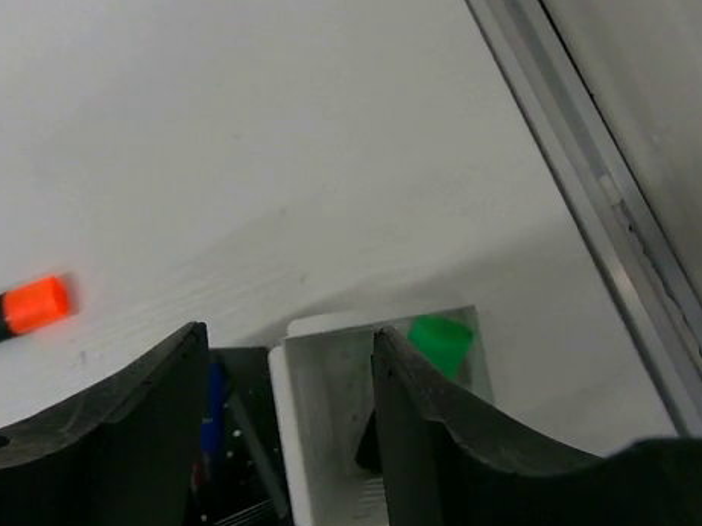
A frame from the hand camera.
Give the range difference of the point at (99,437) relative to the point at (514,503). Use cm. No need to be exact.
Answer: About 3 centimeters.
What distance is the point at (122,272) from the camera at? Use cm. No need to be exact.
Answer: About 35 centimeters.
Please compute the straight-line distance between the point at (221,52) and the point at (122,272). Use cm. No need to be exact.
Answer: About 15 centimeters.
